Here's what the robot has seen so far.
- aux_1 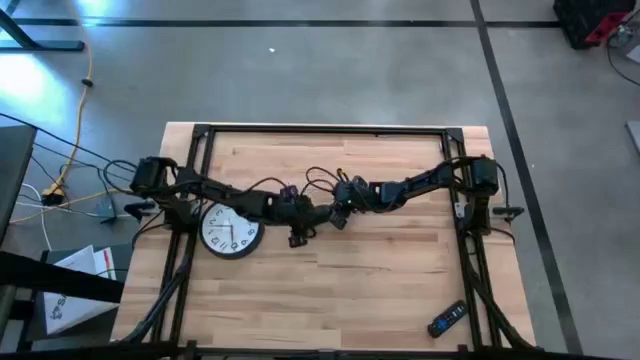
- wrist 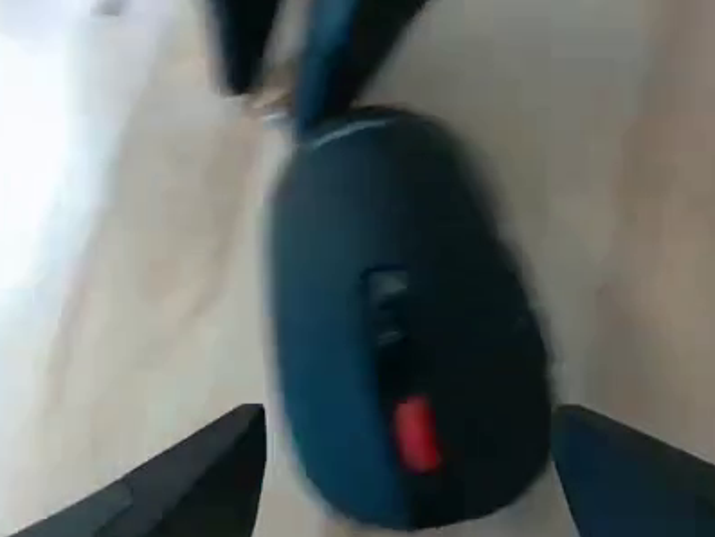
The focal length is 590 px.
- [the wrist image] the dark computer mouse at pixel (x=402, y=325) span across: 2 inches.
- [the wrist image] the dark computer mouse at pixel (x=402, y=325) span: 4 inches.
